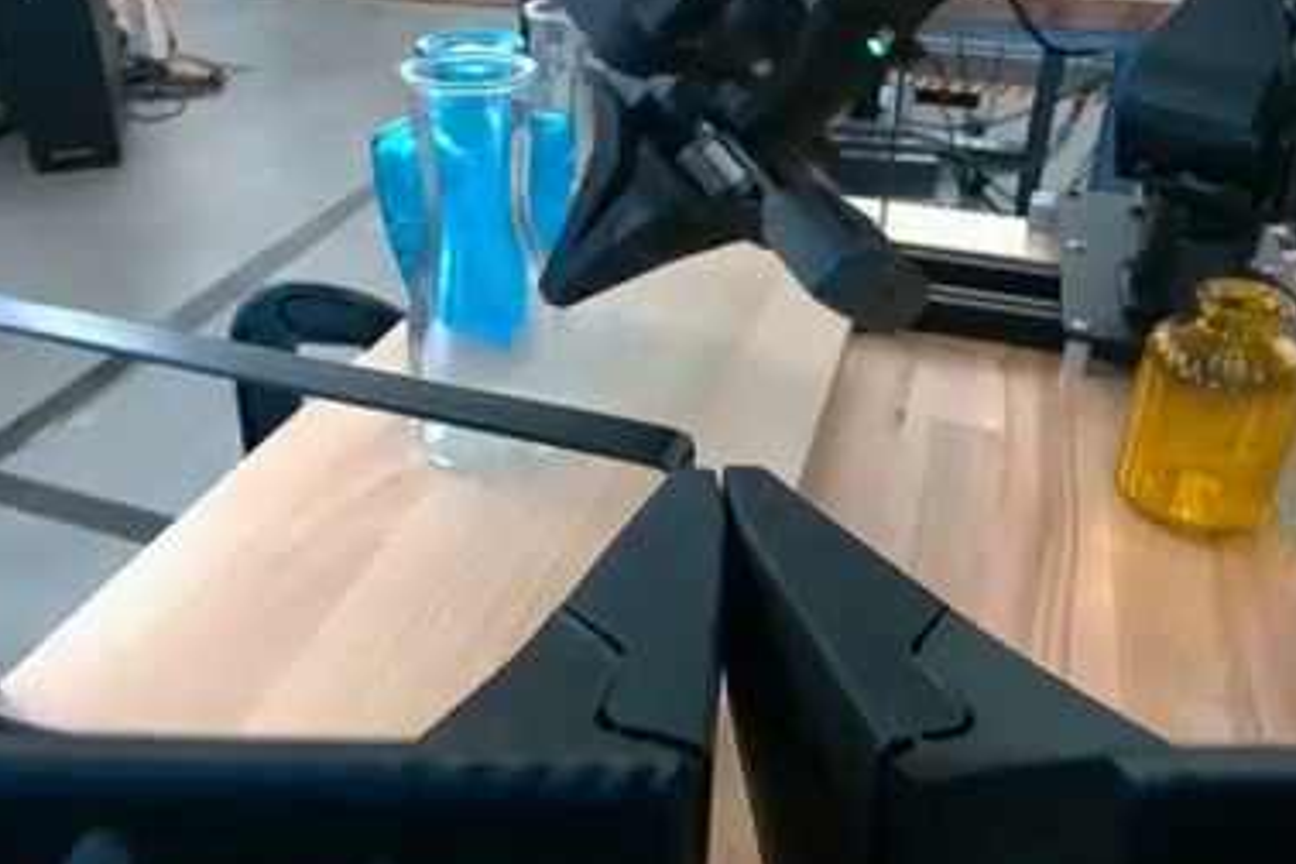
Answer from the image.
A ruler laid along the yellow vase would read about 0.10 m.
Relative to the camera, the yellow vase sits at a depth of 0.44 m.
